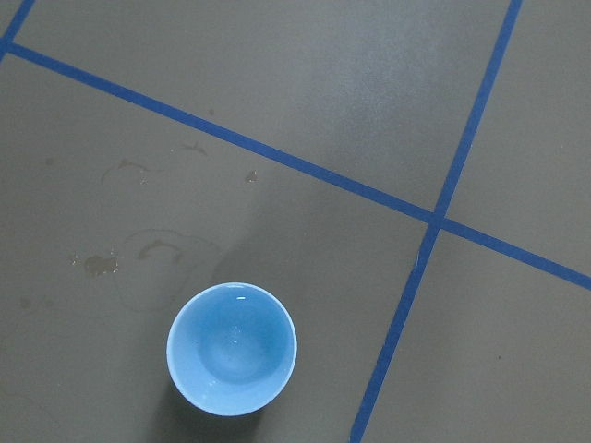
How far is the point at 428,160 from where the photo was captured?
1.179 ft

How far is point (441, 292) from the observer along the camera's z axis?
344mm

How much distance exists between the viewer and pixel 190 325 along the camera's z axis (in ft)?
0.921

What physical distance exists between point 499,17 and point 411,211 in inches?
7.78

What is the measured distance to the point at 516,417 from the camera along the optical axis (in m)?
0.331

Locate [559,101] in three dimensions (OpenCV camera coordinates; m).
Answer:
(0.230, -0.104, 0.370)

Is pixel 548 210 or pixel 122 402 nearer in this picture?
pixel 122 402

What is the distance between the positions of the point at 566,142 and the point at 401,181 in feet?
0.488

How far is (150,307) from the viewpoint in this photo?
13.22 inches

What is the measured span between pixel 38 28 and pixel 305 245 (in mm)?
299

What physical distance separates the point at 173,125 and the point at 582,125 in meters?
0.351

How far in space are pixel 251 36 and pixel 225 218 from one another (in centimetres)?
16.2

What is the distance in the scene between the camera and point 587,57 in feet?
1.237

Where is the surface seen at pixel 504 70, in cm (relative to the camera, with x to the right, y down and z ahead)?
(18.3, -13.1, 37.3)

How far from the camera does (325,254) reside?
0.346 metres

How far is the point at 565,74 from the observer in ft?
1.228

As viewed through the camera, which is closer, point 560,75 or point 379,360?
point 379,360

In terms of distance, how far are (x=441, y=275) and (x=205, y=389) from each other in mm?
201

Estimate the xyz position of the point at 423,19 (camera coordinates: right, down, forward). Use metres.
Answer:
(0.114, -0.178, 0.378)

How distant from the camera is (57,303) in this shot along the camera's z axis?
335 millimetres
